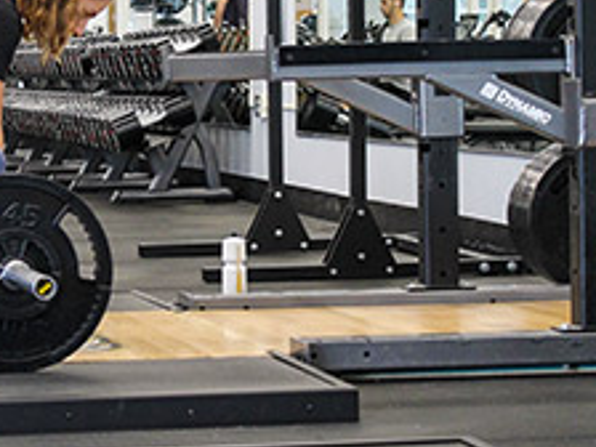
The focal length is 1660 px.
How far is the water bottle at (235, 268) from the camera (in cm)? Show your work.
Edges: (233, 234), (233, 295)
Physical span: about 18.9 cm
Span in the image = 295 - 234 = 61 px
Distance = focal length * physical span / span in the image = 1660 * 18.9 / 61 = 514.3 cm
